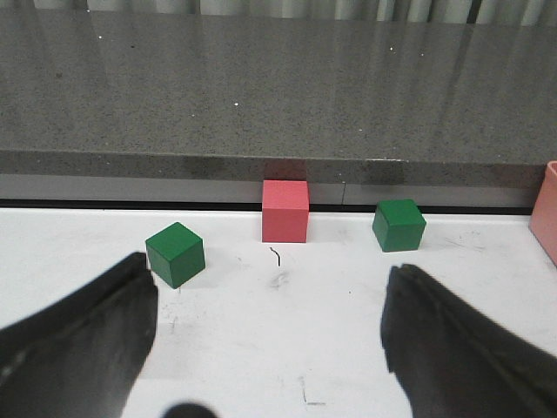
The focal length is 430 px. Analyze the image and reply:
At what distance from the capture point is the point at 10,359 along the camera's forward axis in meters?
0.063

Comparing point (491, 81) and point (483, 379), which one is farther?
point (491, 81)

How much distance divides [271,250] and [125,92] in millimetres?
367

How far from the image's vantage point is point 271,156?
56.7cm

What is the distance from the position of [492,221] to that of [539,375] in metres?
0.610

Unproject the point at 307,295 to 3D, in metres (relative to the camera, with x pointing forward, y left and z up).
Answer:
(0.504, -0.033, -0.125)

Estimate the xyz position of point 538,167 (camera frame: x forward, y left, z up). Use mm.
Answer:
(573, -344, 29)

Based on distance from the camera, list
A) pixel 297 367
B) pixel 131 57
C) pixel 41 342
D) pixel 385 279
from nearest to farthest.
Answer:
1. pixel 41 342
2. pixel 297 367
3. pixel 385 279
4. pixel 131 57

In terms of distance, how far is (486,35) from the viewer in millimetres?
1005

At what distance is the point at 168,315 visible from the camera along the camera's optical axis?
1.566 ft

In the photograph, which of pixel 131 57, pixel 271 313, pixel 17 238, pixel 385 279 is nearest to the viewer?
pixel 271 313

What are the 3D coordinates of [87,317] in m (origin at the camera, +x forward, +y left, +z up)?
(0.079, 0.035, -0.023)

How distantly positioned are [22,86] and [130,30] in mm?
318

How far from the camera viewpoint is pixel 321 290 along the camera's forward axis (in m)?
0.512

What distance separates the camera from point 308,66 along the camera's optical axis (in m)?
0.820

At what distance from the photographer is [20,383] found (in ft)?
0.205

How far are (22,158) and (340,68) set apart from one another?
55.4 cm

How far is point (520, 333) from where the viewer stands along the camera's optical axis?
0.472 meters

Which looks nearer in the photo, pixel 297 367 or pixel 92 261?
pixel 297 367

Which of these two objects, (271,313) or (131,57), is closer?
(271,313)

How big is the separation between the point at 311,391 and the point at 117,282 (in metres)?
0.372

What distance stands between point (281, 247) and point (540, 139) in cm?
40.7

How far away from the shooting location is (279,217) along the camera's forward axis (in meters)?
0.542
